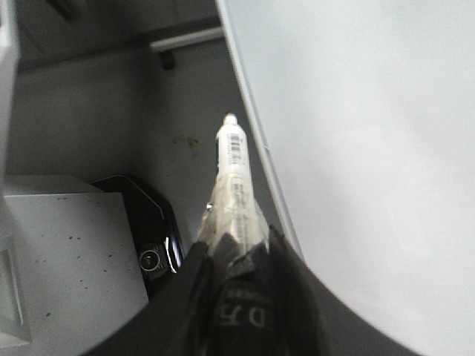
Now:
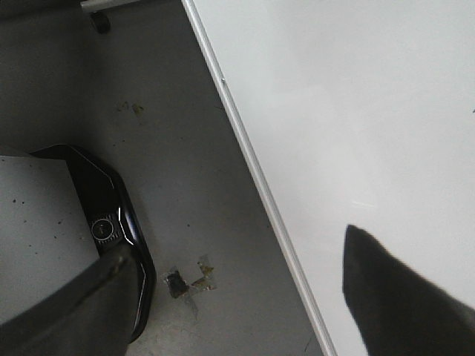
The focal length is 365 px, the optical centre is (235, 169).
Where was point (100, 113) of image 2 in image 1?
[158, 145]
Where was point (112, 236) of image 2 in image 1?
[158, 267]
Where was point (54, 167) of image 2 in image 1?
[111, 201]
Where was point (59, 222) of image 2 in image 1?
[109, 256]
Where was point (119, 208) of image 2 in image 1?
[167, 238]
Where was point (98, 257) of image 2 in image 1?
[144, 290]
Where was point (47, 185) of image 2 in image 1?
[103, 219]
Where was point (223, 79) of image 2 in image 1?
[266, 147]
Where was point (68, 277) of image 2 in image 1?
[113, 310]
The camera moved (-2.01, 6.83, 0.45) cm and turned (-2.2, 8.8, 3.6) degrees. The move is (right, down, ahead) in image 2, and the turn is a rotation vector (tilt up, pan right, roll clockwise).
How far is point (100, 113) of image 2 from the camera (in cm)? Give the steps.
Match in image 1: (158, 145)
Lens distortion: small
Without the rotation = (158, 145) rotated by (2.2, -8.8, -3.6) degrees = (95, 136)
Disparity in y = 136 − 113 = 23 px
Pixels from centre = 136 − 169 = -33 px
Depth = (focal length × move down − pixels from centre × move ahead) / disparity = (365 × 6.83 − (-33) × 0.45) / 23 = (2492.95 − (-14.85)) / 23 = 2507.8 / 23 = 109.0 cm
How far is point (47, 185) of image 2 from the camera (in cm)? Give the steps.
Match in image 1: (103, 219)
Lens distortion: small
Without the rotation = (103, 219) rotated by (2.2, -8.8, -3.6) degrees = (40, 218)
Disparity in y = 218 − 185 = 33 px
Pixels from centre = 218 − 169 = 49 px
Depth = (focal length × move down − pixels from centre × move ahead) / disparity = (365 × 6.83 − 49 × 0.45) / 33 = (2492.95 − 22.05) / 33 = 2470.9 / 33 = 74.9 cm
